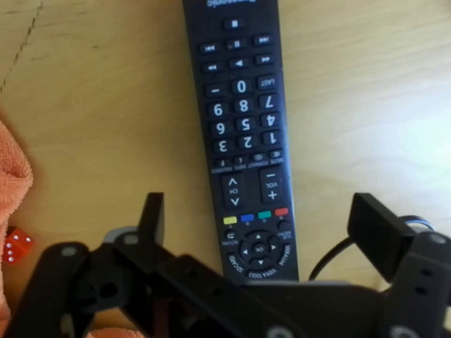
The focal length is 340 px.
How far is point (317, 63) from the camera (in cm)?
21.4
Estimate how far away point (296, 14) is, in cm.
20.5
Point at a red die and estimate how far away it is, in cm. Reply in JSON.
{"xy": [17, 245], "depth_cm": 22.4}
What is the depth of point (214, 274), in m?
0.09
